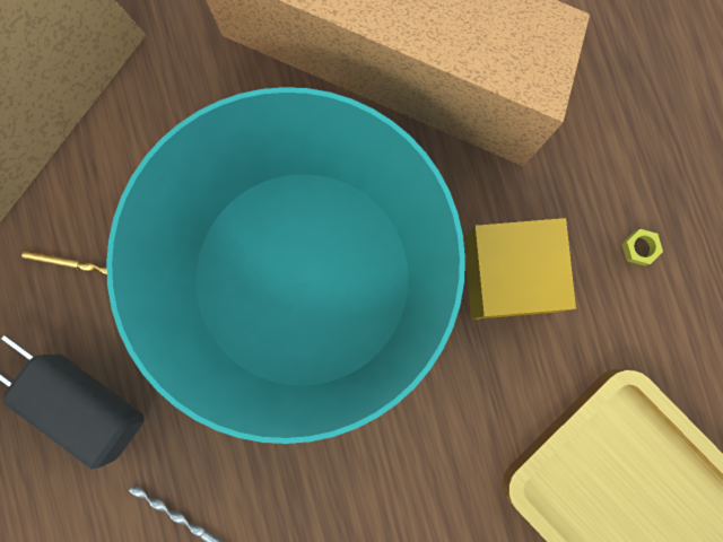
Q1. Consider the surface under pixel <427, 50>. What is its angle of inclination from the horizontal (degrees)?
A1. 41

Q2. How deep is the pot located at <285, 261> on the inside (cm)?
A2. 6

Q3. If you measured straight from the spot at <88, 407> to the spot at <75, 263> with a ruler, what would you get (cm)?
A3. 6

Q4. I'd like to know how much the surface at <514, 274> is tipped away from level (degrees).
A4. 0

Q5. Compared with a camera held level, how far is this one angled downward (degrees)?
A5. 84

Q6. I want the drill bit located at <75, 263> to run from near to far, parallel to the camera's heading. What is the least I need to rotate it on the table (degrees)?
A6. 77

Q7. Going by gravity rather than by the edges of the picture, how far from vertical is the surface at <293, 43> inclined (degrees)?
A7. 0

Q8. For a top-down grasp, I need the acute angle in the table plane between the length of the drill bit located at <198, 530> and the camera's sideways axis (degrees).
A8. 32

